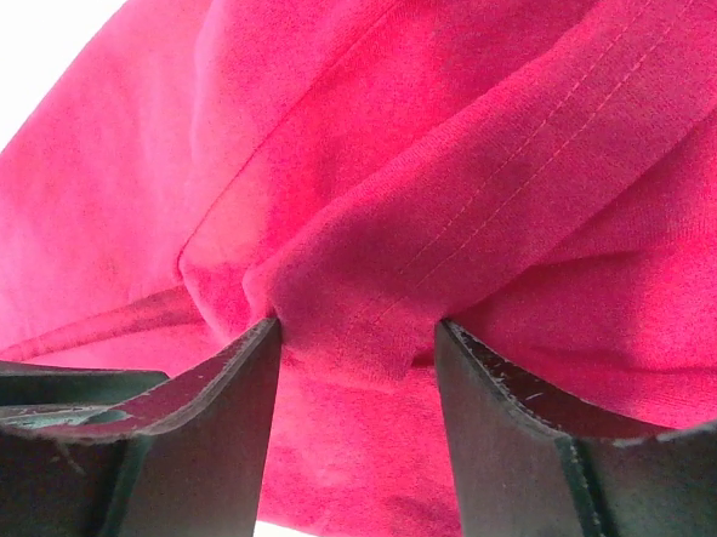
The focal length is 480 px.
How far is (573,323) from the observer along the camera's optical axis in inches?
4.69

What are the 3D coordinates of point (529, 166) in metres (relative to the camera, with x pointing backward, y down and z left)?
(-0.108, -0.024, -0.039)

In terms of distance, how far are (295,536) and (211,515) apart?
0.181m

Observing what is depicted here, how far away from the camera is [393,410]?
0.542 ft

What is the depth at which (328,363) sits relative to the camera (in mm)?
150

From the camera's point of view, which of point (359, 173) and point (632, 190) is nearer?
point (632, 190)

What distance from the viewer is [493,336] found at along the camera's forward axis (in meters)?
0.129

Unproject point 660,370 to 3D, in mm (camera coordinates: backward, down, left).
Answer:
(-115, 25, -75)

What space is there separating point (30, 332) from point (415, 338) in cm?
31.0

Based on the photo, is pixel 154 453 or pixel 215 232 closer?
pixel 154 453

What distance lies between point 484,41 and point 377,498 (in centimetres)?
15.9

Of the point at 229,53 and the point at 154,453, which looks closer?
the point at 154,453

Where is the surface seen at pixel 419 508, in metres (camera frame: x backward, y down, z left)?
(-0.169, 0.087, -0.022)

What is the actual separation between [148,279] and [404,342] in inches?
5.72

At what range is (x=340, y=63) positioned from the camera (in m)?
0.139

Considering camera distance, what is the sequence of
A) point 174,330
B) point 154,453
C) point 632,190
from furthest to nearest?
1. point 174,330
2. point 632,190
3. point 154,453

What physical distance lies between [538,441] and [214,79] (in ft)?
0.478

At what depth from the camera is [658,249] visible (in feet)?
0.357

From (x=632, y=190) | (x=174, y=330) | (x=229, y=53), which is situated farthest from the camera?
(x=174, y=330)

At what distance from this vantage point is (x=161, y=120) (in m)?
0.193

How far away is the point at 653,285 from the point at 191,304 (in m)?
0.181

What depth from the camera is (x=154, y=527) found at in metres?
0.064

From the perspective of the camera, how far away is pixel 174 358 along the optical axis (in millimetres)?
235
